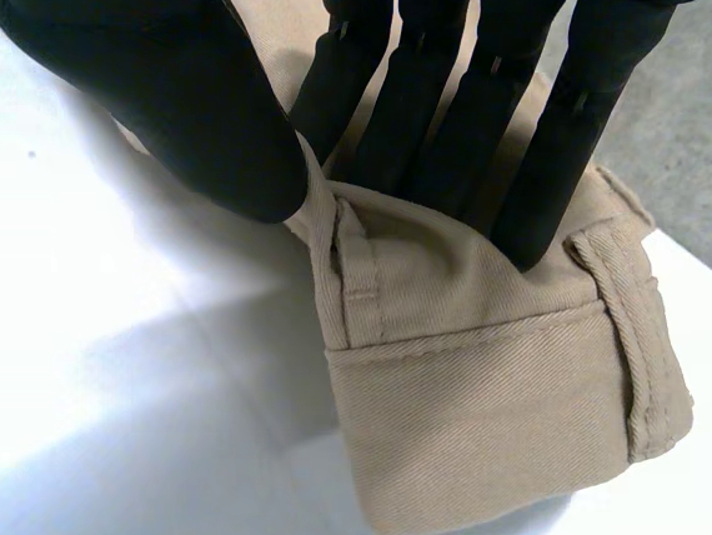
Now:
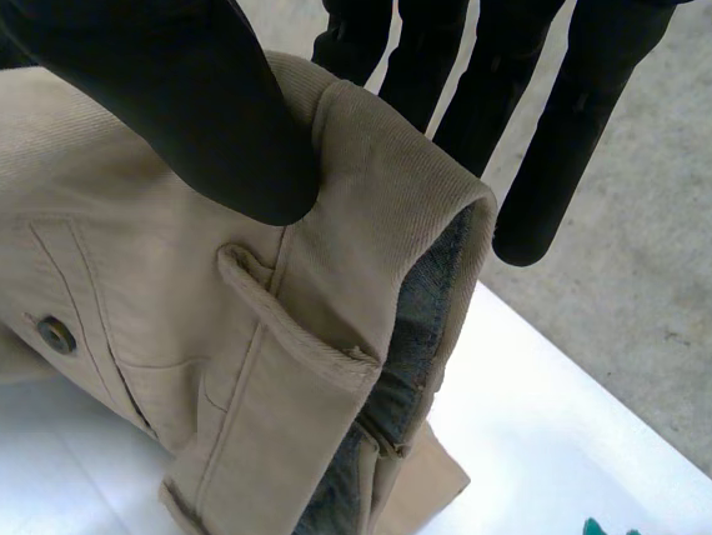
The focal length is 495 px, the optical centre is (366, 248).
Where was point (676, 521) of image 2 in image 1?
out of view
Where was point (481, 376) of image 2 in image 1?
out of view
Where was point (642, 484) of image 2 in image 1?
out of view
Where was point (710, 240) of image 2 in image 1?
out of view
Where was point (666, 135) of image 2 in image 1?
out of view
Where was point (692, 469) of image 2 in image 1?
out of view
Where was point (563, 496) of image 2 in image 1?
out of view
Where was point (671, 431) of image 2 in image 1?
out of view
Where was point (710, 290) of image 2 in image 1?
out of view
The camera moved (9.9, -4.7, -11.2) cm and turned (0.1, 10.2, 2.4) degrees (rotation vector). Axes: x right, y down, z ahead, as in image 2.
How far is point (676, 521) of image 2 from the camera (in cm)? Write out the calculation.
Match in image 1: out of view, so can't triangulate
Depth by eye ≈ 46.8 cm
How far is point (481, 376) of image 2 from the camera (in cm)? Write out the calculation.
Match in image 1: out of view, so can't triangulate
Depth by eye ≈ 49.3 cm
